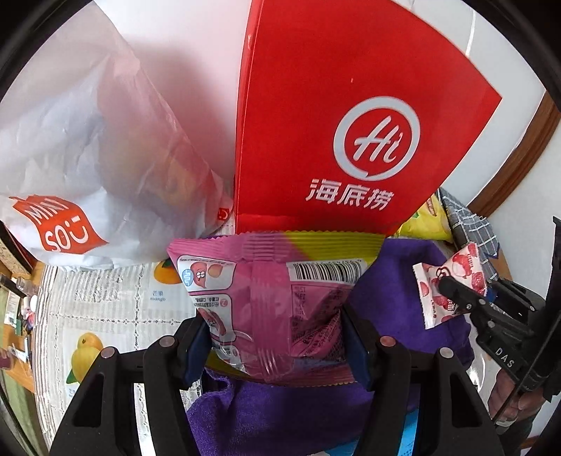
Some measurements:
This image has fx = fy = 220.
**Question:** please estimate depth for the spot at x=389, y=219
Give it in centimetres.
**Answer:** The depth is 23.7 cm.

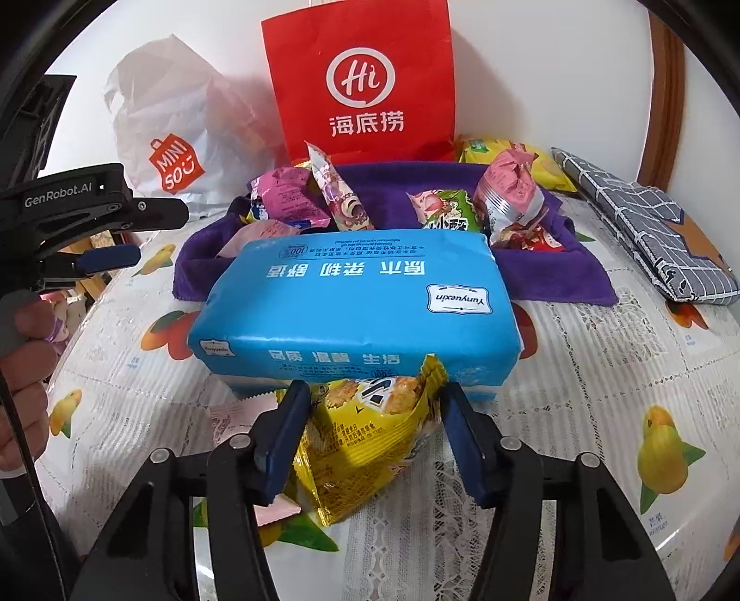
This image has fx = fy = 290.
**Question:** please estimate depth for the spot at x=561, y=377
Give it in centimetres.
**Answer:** The depth is 14.4 cm.

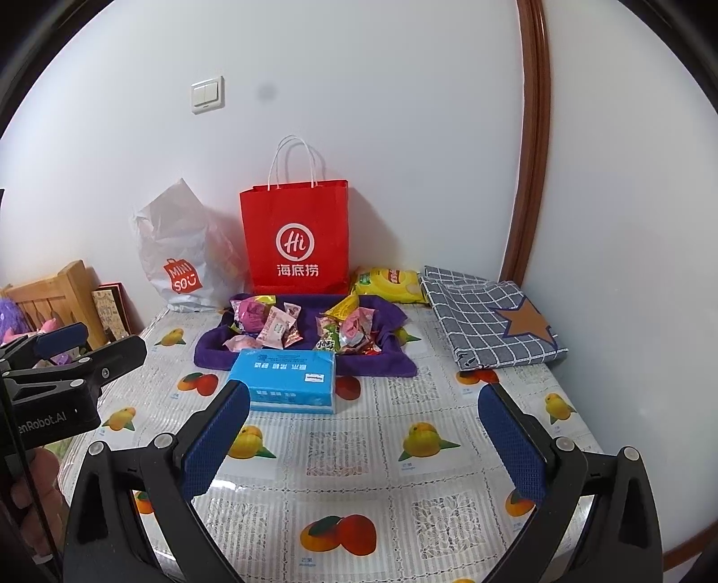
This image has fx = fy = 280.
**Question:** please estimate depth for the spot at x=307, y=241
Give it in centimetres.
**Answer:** The depth is 56.2 cm.

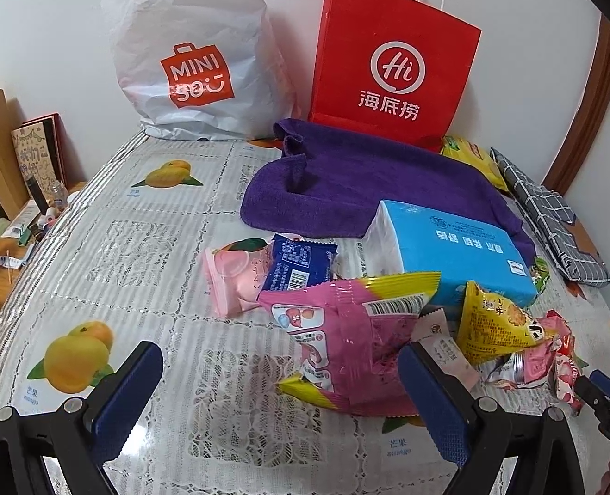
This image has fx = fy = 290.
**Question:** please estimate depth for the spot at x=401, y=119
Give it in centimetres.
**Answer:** The depth is 39.8 cm.

